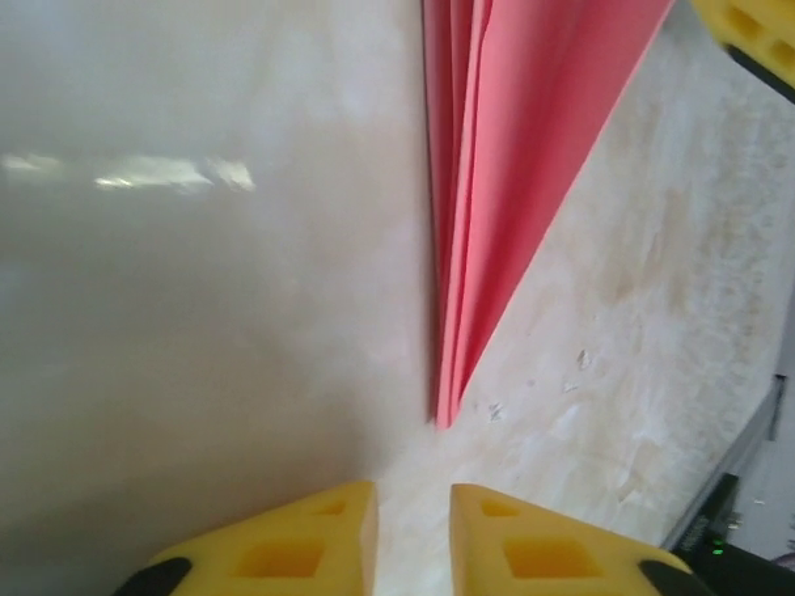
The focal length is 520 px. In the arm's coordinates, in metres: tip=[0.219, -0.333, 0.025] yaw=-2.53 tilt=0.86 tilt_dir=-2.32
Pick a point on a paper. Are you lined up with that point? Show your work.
Paper: at (528, 77)
Going straight down, the gripper lands at: (370, 482)
Gap right in the picture ≈ 0.033 m
Gap up in the picture ≈ 0.075 m
Picture right, in the arm's axes = (cos(yaw), sin(yaw)) = (cos(-2.53), sin(-2.53)) = (-0.819, -0.574)
Picture up, in the arm's axes = (-sin(yaw), cos(yaw)) = (0.574, -0.819)
Move = gap right · picture right + gap up · picture up = 0.033 · (-0.819, -0.574) + 0.075 · (0.574, -0.819) = (0.016, -0.080) m
Goal = tip + move = (0.219, -0.333) + (0.016, -0.080) = (0.235, -0.413) m
Length of the move = √(0.016² + (-0.080)²) = 0.082 m
Lined up (within 0.02 m)? 0.082 ≥ 0.02, so no
